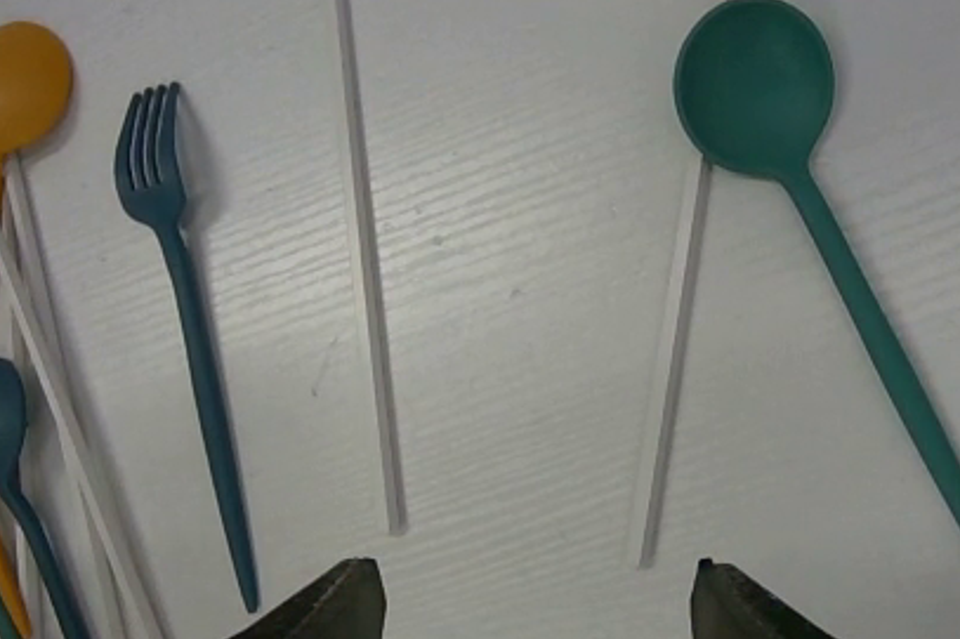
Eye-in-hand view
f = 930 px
Question: Rotate the picture so its right edge becomes the top. Is the blue fork located at column 149, row 182 now below or above the teal spoon located at column 753, row 64?
Answer: below

Question: Keeping the blue fork located at column 149, row 182 visible while masking the teal spoon located at column 753, row 64, from which side of the image should a card slide in: left or right?
Answer: right

Question: Is the gripper's right side, from the camera's view, the side facing the orange spoon located at column 12, row 90?
Answer: no

Question: Shifting the gripper to the camera's right: is that moving closer to the orange spoon located at column 12, row 90?
Answer: no

Question: If pixels are streamed from the bottom row upward, does the teal spoon located at column 753, row 64 arrive after the blue fork located at column 149, row 182?
Answer: yes

